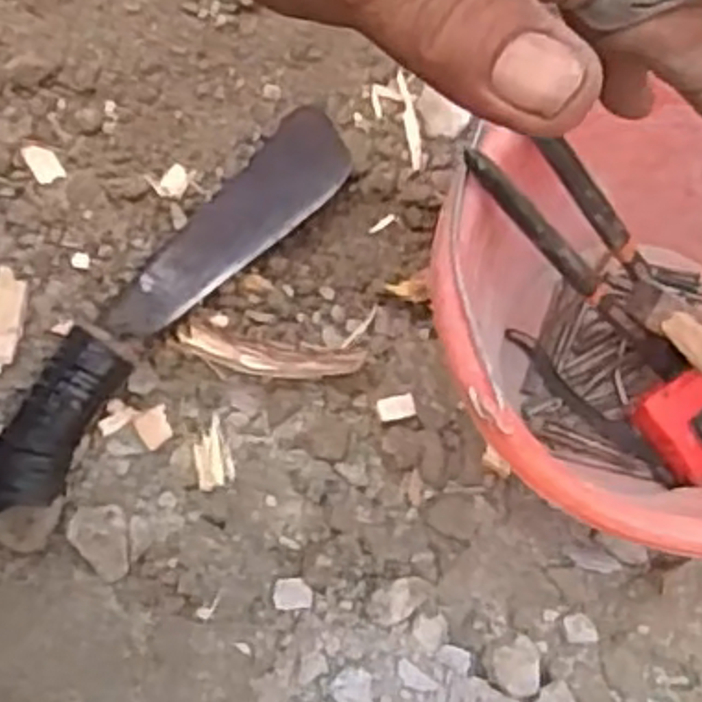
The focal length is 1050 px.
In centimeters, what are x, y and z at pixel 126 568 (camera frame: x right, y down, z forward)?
(-12.7, 12.3, 58.8)

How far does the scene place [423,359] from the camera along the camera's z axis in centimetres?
65.1

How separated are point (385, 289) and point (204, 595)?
0.215 m

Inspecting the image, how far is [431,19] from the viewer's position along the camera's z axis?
211 millimetres

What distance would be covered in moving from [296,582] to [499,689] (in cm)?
12.8

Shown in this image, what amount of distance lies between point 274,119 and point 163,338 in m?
0.161

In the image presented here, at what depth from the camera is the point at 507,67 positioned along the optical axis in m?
0.209

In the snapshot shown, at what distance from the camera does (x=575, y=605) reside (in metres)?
0.592

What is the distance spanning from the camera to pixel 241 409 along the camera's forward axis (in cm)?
63.4

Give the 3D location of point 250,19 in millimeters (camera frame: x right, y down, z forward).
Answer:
(-64, -212, 682)

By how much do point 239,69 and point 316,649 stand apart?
0.370 metres

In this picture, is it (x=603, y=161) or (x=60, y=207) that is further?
(x=60, y=207)

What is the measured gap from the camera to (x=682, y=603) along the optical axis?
588 millimetres

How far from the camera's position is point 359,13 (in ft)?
0.709

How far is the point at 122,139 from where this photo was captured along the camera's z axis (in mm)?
679

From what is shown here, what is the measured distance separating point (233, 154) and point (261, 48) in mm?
72

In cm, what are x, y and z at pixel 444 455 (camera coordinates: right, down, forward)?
(5.6, 6.3, 62.1)

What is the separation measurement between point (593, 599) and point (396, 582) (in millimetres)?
114

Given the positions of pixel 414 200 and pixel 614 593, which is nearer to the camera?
pixel 614 593

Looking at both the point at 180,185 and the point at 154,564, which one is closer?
the point at 154,564

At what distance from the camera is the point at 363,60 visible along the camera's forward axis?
2.251 ft
